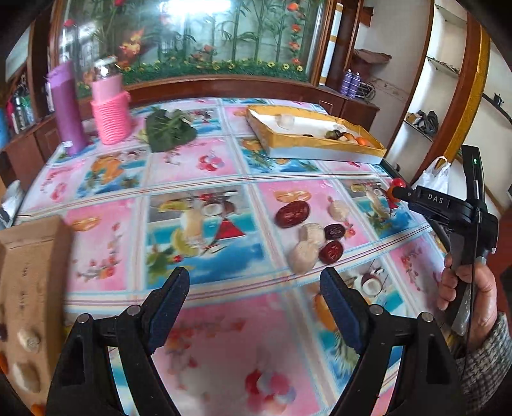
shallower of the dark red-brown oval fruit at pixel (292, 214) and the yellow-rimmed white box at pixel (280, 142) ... the dark red-brown oval fruit
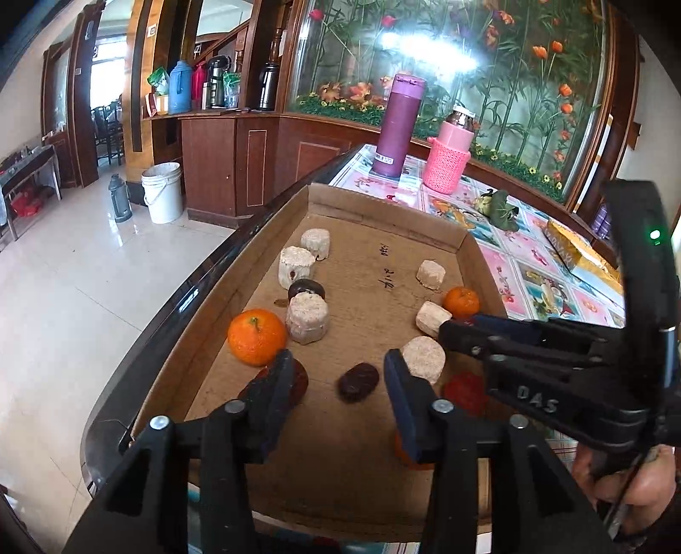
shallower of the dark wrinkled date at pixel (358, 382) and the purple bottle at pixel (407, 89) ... the dark wrinkled date
